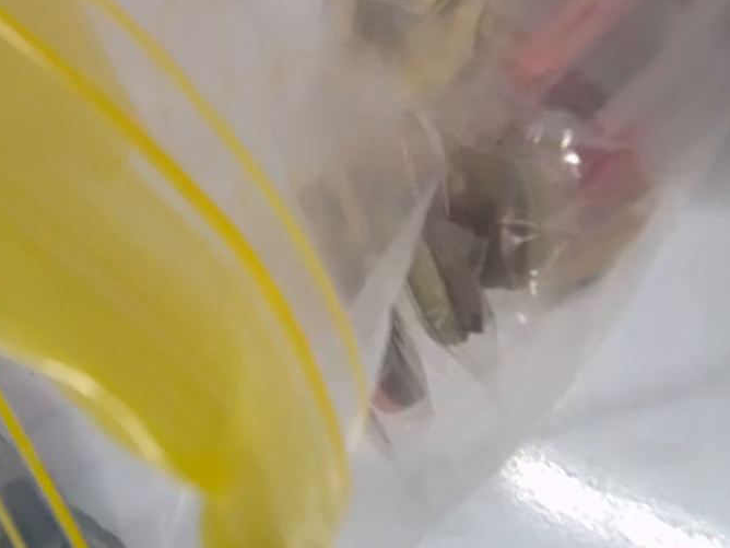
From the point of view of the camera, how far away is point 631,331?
0.221m

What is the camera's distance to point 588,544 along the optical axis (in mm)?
237

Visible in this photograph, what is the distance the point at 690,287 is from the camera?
20.9 centimetres

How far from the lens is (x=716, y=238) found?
203 mm
